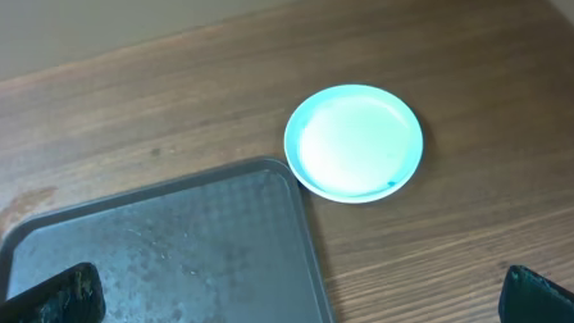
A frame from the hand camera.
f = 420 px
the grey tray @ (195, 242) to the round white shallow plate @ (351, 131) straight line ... 0.260 metres
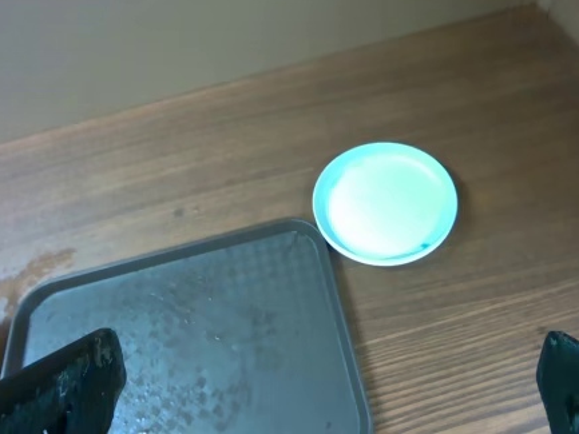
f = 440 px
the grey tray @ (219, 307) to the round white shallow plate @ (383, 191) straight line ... 0.260 metres
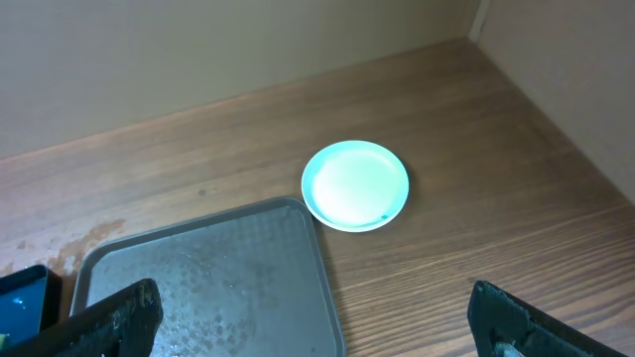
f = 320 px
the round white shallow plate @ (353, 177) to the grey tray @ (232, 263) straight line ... 0.260 metres
